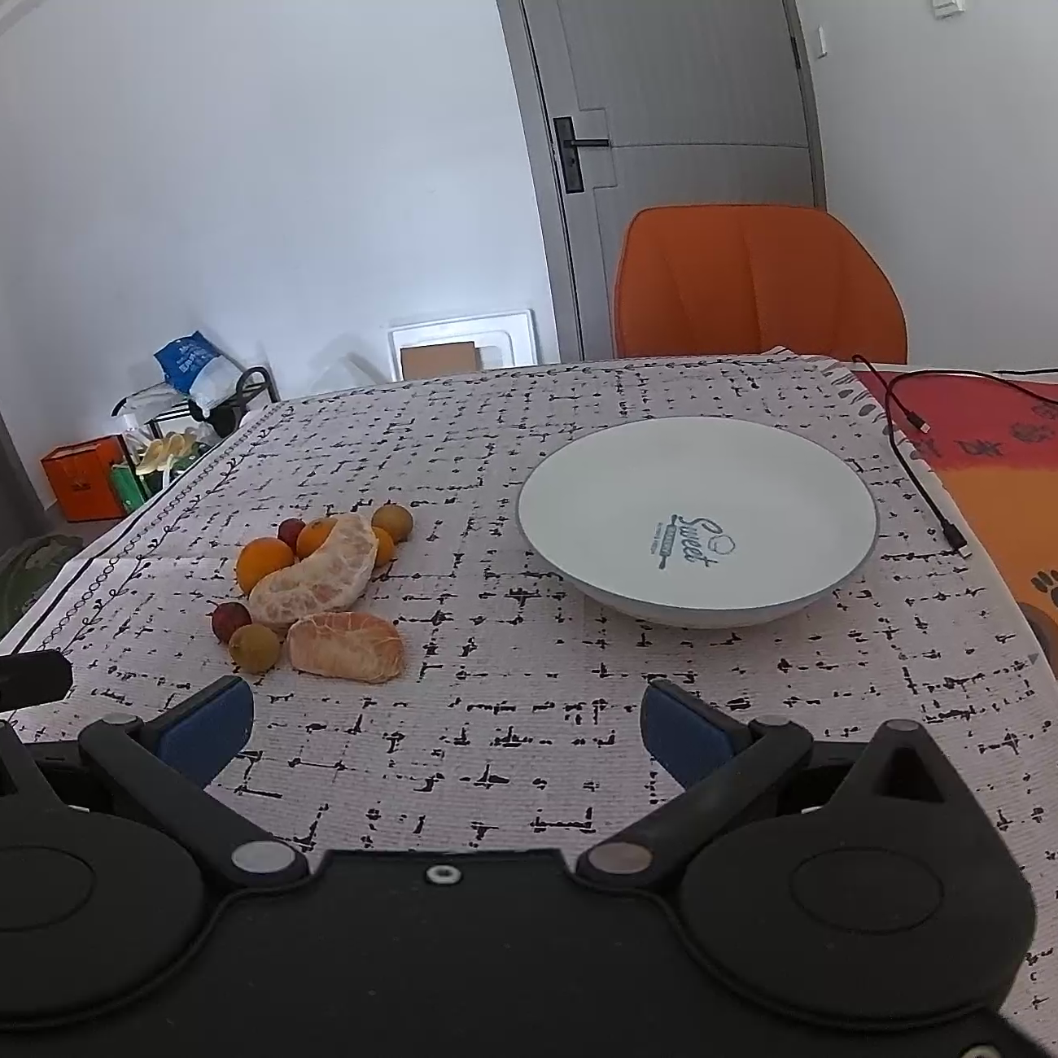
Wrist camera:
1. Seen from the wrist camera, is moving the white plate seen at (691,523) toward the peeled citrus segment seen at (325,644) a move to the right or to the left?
left
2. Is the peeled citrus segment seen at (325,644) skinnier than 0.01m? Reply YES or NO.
NO
